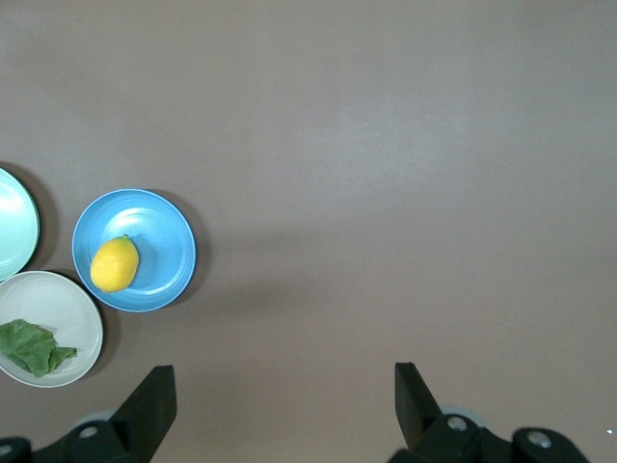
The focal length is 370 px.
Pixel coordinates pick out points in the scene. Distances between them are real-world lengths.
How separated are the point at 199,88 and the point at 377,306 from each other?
17.63 inches

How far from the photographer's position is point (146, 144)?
59.1 centimetres

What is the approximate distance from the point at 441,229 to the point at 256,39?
41.1cm

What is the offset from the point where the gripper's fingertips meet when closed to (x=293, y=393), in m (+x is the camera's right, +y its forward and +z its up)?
(-0.019, 0.469, -0.212)

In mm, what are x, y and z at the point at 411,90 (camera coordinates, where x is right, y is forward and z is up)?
(154, 569, 219)

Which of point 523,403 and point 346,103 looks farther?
point 523,403

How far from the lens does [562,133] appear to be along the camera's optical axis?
1.871 ft

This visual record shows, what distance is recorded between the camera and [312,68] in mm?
570

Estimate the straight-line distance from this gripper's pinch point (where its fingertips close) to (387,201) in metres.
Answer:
0.460

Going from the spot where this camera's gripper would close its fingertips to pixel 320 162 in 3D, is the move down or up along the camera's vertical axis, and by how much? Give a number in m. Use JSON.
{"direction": "up", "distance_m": 0.170}

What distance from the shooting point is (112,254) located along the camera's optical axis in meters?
0.544

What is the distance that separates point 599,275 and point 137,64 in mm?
806

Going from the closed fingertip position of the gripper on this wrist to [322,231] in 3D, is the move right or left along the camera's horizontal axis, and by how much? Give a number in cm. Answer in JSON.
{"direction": "right", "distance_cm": 2.9}

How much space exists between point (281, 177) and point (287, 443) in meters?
0.457

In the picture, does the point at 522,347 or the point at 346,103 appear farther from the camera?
the point at 522,347

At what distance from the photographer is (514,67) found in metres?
0.561

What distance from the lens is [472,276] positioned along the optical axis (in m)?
0.601

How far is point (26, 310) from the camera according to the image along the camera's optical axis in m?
0.612

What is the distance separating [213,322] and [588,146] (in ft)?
2.160

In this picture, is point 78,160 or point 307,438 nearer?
point 78,160

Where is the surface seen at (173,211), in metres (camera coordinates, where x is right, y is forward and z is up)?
(-0.217, 0.586, 0.034)

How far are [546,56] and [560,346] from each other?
461mm

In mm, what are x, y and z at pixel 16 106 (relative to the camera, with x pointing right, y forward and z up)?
(-469, 590, 202)

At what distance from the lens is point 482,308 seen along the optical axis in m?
0.606

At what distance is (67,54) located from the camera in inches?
22.76
